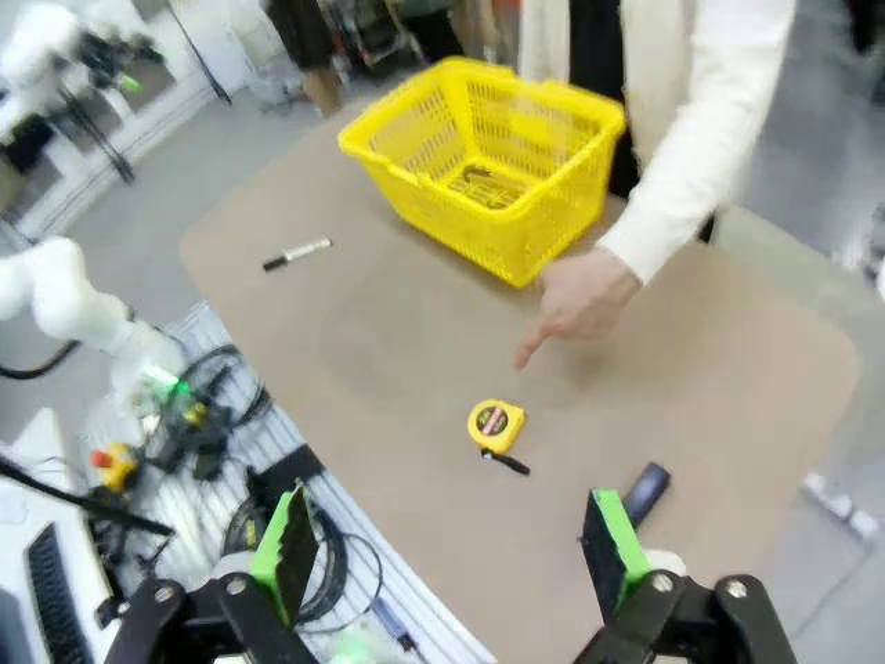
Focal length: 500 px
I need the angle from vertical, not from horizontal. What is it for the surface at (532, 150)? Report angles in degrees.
about 7°
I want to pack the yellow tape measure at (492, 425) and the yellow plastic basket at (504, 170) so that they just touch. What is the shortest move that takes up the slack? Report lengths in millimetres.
about 153 mm
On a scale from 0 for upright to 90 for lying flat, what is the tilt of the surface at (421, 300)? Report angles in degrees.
about 90°
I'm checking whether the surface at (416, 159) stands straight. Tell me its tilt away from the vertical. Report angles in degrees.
about 9°
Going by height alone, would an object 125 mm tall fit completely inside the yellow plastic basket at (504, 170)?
yes
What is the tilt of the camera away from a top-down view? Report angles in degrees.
about 36°
